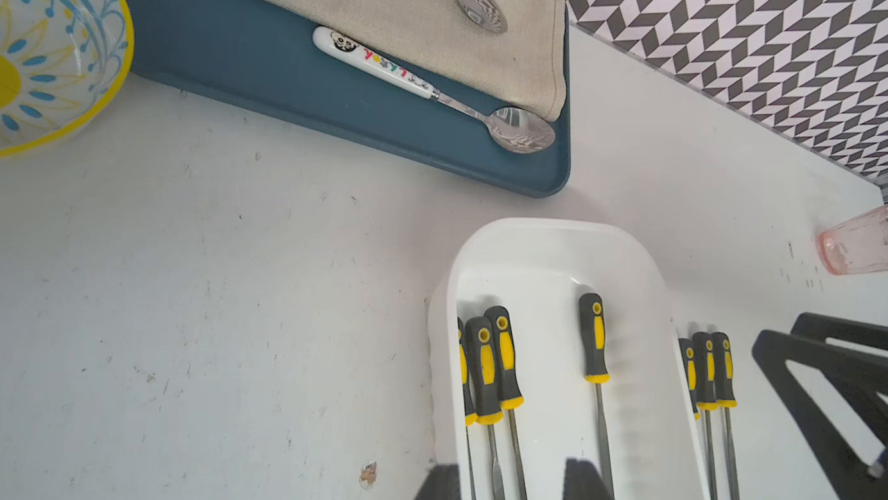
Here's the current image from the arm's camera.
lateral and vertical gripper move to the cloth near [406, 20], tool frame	left: 2.3 inches, up: 2.7 inches
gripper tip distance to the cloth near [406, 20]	12.7 inches
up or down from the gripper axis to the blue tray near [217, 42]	up
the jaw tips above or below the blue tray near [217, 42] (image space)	below
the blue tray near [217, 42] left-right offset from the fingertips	left: 6.7 inches
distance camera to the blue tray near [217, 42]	11.0 inches
